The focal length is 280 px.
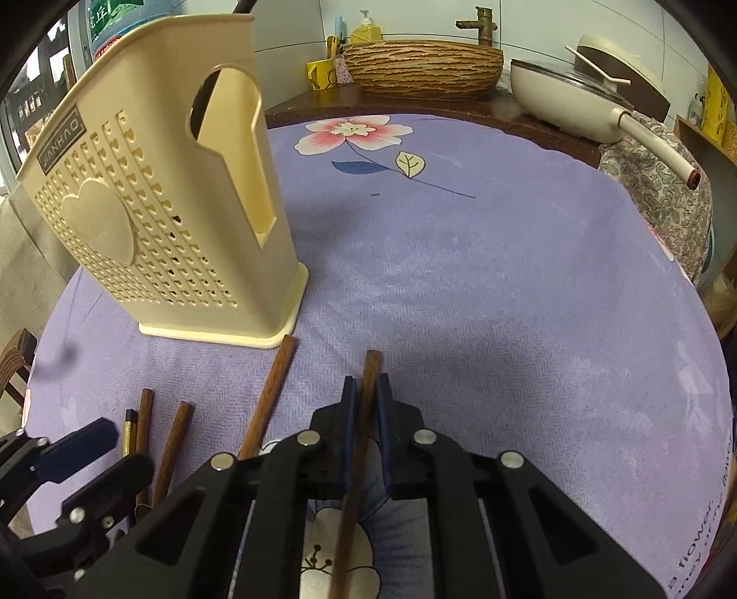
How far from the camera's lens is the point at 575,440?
95 millimetres

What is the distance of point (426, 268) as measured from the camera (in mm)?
170

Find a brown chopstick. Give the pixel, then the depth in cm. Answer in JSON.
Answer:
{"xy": [369, 373], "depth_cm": 13.1}

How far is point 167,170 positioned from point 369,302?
12.1cm

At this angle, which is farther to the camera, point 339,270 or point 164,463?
point 339,270

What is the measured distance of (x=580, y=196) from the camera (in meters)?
0.202

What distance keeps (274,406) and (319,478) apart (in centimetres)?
6.9

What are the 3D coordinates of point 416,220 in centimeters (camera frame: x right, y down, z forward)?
(3.6, -6.8, 19.9)

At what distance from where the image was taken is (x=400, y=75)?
41.2 centimetres

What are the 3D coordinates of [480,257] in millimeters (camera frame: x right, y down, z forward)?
(73, -36, 171)

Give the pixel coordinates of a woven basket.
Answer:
(424, 62)

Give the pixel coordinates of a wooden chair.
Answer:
(16, 364)

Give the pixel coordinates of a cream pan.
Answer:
(576, 97)

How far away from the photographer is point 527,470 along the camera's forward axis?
0.060 metres

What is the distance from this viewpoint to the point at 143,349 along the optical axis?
15.4 cm

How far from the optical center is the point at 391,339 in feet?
0.472

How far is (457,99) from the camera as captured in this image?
17.94 inches

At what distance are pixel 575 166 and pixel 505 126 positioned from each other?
21.8 centimetres

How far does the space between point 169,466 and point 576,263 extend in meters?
0.279

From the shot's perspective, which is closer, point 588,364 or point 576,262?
point 588,364
